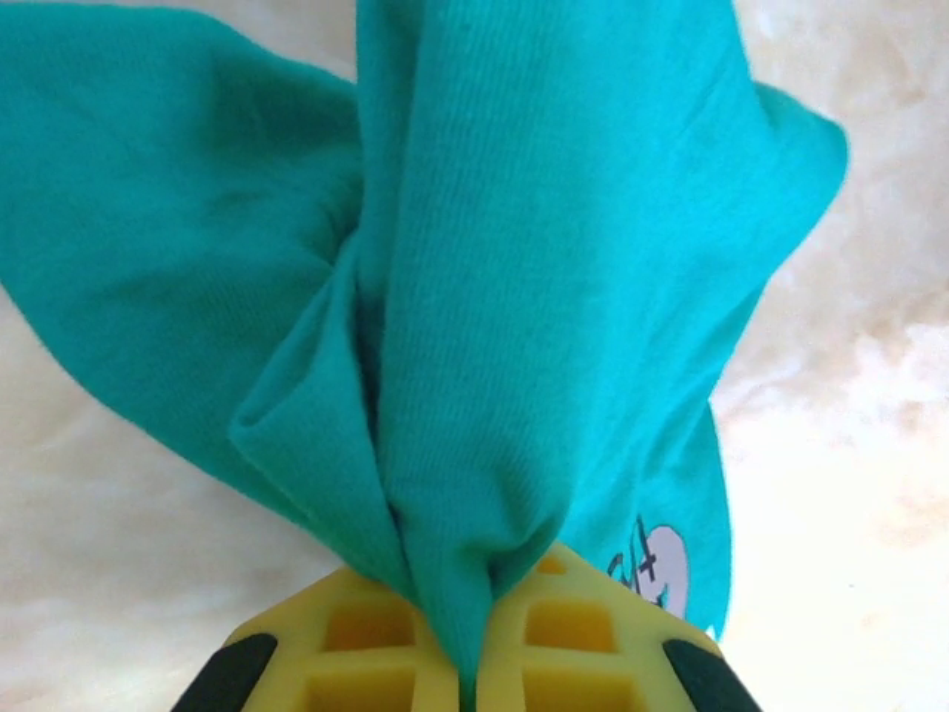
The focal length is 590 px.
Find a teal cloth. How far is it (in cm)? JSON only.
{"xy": [433, 303], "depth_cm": 6.4}
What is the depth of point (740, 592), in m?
0.212
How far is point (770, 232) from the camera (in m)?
0.128
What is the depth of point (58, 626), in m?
0.155
